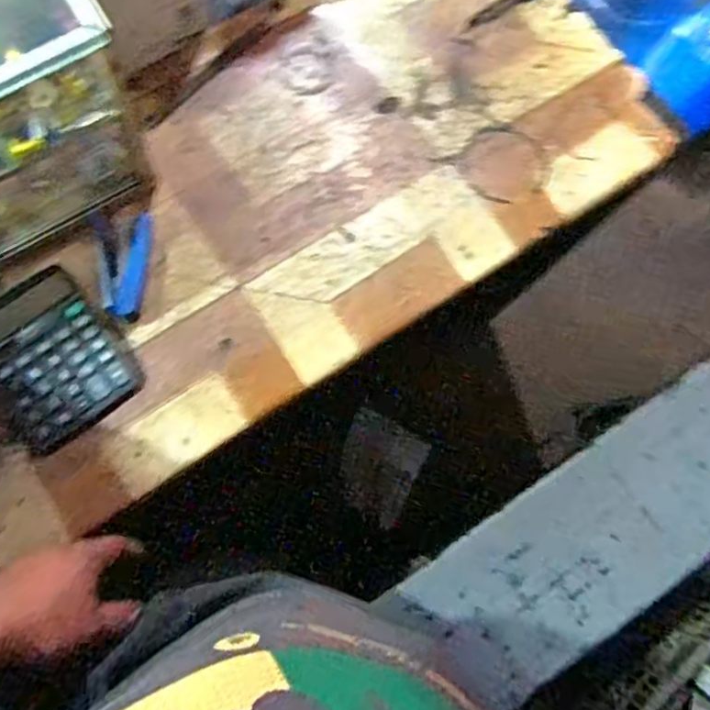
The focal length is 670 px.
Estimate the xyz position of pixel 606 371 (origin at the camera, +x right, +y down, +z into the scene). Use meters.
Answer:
(0.385, 0.012, 1.126)

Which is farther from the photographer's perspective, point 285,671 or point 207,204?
point 207,204

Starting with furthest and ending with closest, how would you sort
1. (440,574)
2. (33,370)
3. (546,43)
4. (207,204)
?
(440,574)
(546,43)
(207,204)
(33,370)

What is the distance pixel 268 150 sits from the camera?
716mm

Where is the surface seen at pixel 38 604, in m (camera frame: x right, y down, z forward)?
(-0.232, 0.176, 0.486)

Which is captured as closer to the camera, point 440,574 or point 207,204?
point 207,204

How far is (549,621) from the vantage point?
1032mm

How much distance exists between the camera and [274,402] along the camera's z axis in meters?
0.660

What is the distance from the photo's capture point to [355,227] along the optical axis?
697mm

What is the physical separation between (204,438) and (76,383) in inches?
5.23

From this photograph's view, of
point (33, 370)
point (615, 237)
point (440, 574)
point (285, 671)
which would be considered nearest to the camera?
point (285, 671)

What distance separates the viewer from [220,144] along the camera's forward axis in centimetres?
70.9

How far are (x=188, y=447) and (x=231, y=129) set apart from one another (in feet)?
1.155

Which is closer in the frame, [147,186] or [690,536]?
[147,186]

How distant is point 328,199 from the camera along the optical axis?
703mm

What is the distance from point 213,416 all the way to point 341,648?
303 millimetres

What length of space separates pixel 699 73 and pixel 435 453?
1.099 meters

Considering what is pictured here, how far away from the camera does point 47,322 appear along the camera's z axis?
61.6 cm

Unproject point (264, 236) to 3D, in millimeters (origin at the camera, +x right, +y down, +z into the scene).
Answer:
(-98, -129, 685)

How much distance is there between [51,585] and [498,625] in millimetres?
682

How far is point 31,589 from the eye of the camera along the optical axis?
497mm

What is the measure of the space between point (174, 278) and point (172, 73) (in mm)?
248

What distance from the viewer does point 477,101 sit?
2.441ft
